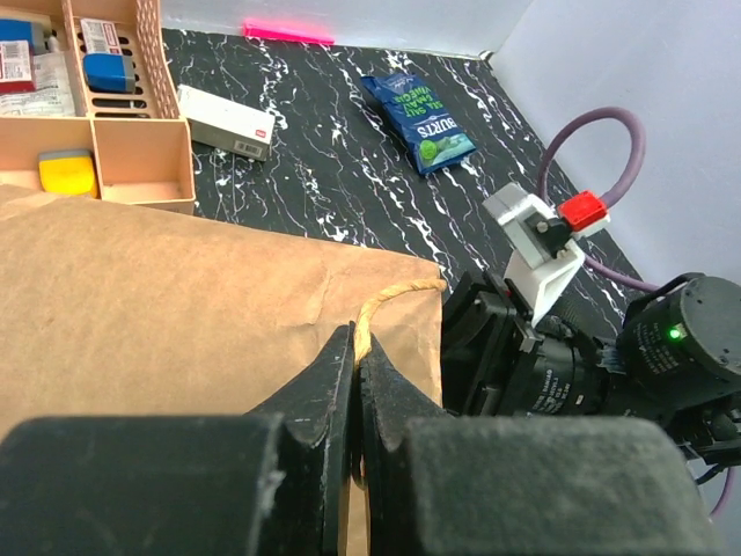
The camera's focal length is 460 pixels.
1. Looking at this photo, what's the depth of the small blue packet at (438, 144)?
27.4in
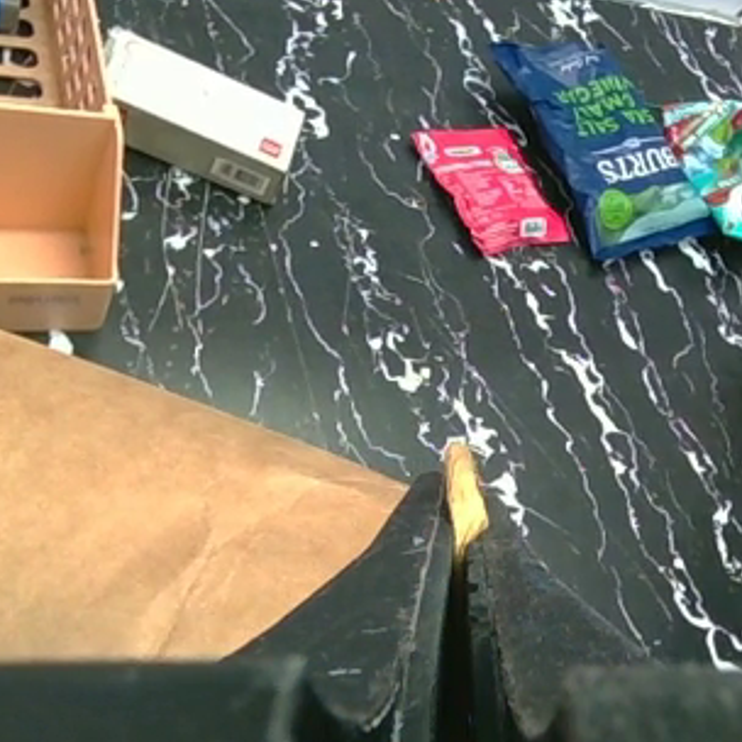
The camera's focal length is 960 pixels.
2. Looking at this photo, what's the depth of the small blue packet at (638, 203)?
27.8in
